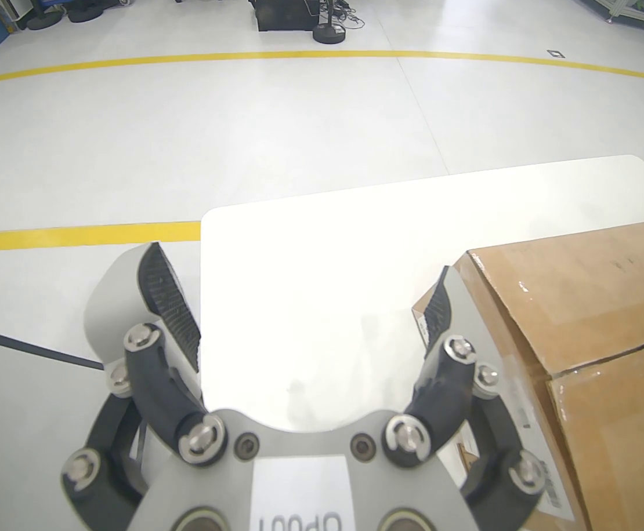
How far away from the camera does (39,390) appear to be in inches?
16.20

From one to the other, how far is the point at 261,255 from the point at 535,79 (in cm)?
255.8

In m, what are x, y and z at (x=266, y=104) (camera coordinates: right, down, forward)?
(-0.331, -0.957, 1.582)

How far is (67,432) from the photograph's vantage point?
1.497 feet

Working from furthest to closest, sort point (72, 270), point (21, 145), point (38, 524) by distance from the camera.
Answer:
1. point (21, 145)
2. point (72, 270)
3. point (38, 524)

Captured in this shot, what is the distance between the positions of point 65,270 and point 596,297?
1468mm

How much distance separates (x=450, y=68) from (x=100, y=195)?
7.566ft

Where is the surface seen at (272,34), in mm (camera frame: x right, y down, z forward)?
(-374, -1758, 1970)

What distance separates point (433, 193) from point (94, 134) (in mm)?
1785

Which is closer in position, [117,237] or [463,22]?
[117,237]

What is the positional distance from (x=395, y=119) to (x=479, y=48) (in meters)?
1.241

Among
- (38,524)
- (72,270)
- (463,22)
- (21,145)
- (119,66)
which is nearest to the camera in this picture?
(38,524)

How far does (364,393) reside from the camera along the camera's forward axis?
0.353m

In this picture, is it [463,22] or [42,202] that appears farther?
[463,22]

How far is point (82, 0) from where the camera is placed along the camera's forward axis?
6.407 feet

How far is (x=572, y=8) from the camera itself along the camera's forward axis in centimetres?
267.8

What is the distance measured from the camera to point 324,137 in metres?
1.477

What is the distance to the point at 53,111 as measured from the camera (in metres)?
1.457

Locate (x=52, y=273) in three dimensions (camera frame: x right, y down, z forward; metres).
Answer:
(-1.056, 0.037, 1.003)

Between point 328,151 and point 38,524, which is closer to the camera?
point 38,524

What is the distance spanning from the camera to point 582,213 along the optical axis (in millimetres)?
504

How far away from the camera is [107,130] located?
1405mm

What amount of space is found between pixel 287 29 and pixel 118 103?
1374 mm
